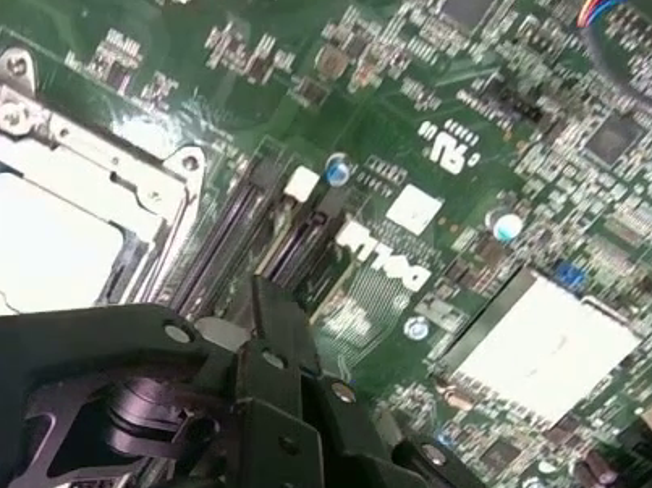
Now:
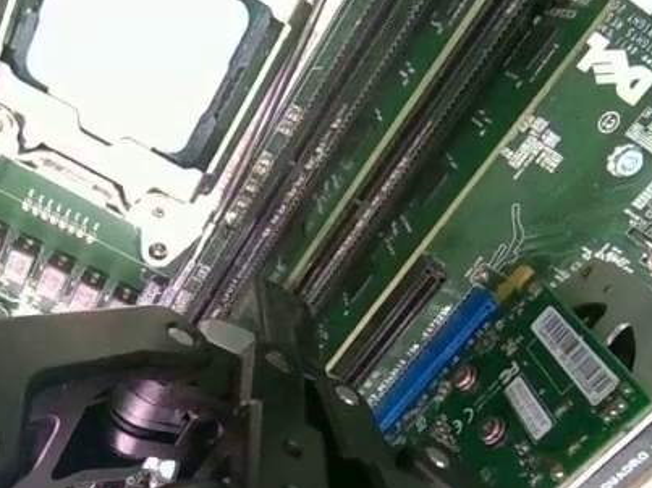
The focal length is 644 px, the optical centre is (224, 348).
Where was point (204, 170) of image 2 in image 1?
hidden
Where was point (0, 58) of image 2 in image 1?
out of view
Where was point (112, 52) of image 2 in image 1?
[27, 258]
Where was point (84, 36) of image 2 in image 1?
[6, 248]
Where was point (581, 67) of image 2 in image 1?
[374, 266]
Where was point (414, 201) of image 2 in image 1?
hidden
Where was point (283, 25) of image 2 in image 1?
[149, 243]
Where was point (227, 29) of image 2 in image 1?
[109, 245]
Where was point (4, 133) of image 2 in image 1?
out of view
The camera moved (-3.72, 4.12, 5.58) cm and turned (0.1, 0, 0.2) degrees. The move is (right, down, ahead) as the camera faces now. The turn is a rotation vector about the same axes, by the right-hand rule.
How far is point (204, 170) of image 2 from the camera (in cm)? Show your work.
Match in image 1: hidden, so can't triangulate
Estimated depth ≈ 16.6 cm
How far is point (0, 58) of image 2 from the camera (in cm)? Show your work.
Match in image 1: out of view, so can't triangulate
Estimated depth ≈ 15.3 cm
